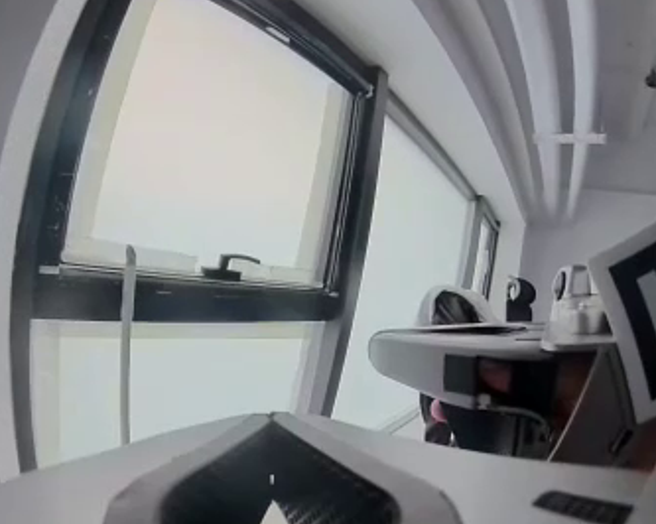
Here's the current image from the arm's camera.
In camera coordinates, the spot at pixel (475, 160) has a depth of 1.707 m.
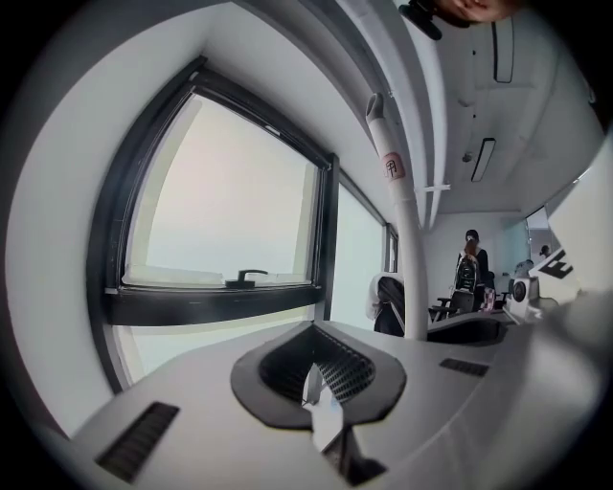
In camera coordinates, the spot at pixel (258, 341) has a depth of 0.077 m.
